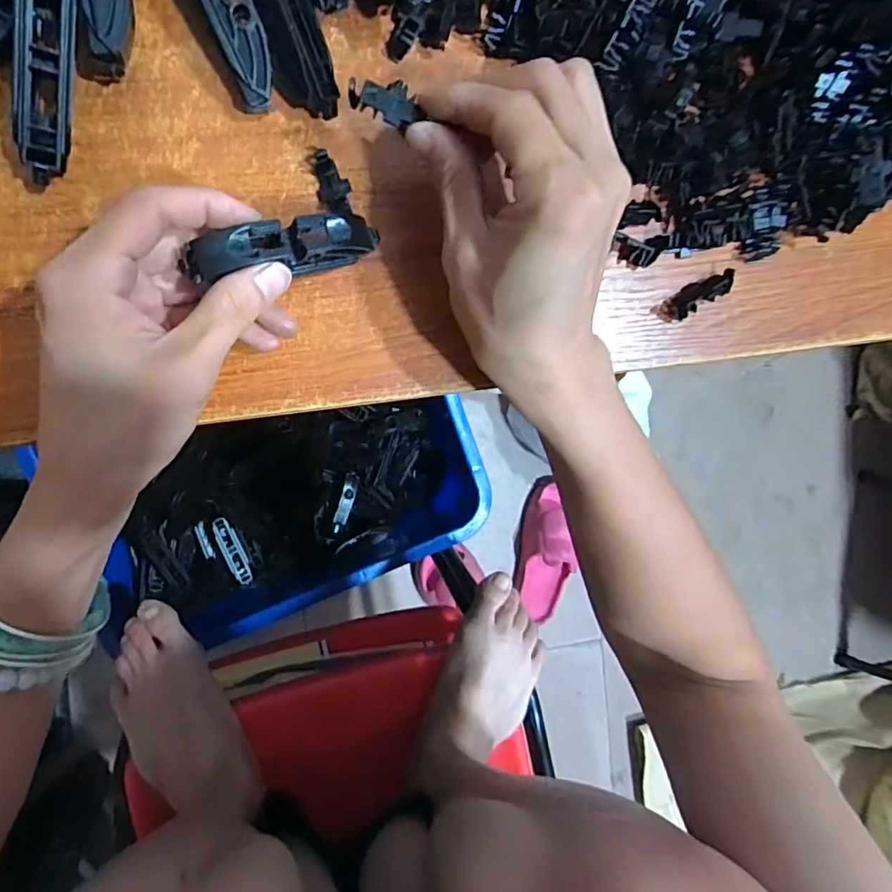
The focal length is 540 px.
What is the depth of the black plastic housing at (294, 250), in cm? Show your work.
Edges: (180, 264), (378, 236)
Physical size ≈ 7.6 cm
Size in pixels = √((378 - 180)² + (264 - 236)²) = 200 px
Distance from the camera = focal length × physical size / size in pixels = 540 × 7.6 / 200 = 20.5 cm
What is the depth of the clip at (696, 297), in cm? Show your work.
Edges: (658, 317), (735, 271)
Physical size ≈ 4.3 cm
Size in pixels = √((735 - 658)² + (317 - 271)²) = 90 px
Distance from the camera = focal length × physical size / size in pixels = 540 × 4.3 / 90 = 25.8 cm
